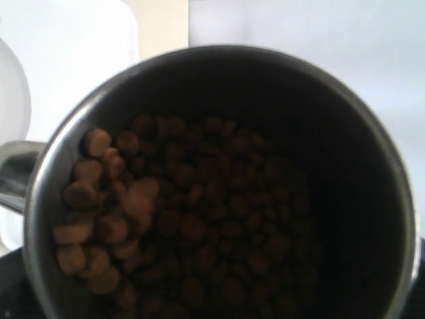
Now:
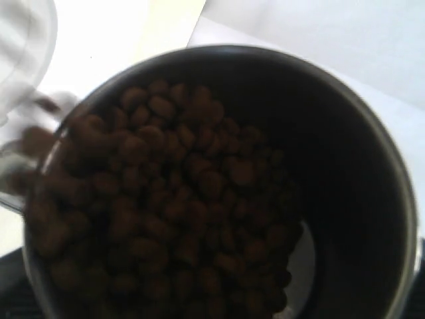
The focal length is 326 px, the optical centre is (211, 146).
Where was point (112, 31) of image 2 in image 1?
[112, 52]
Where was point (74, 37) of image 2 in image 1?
[80, 73]
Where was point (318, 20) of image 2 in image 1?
out of view
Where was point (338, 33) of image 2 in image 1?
out of view
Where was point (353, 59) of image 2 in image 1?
out of view
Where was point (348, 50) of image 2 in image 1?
out of view
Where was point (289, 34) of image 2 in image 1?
out of view
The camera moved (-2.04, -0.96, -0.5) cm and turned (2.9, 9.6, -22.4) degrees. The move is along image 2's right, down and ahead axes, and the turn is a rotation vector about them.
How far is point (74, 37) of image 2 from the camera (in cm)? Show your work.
Same point in image 1: (80, 73)
Lens distortion: small
Without the rotation = (80, 73) rotated by (-2.9, -9.6, 22.4) degrees = (54, 27)
Disparity in x = 54 - 74 = -20 px
Pixels from centre = 54 - 211 = -157 px
Depth = (focal length × move right - pixels from centre × move ahead) / disparity = (326 × (-2.04) - (-157) × (-0.5)) / (-20) = (-665.04 - 78.5) / (-20) = -743.54 / (-20) = 37.2 cm
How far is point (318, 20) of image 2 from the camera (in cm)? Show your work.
Same point in image 1: out of view, so can't triangulate
Estimated depth ≈ 56.2 cm
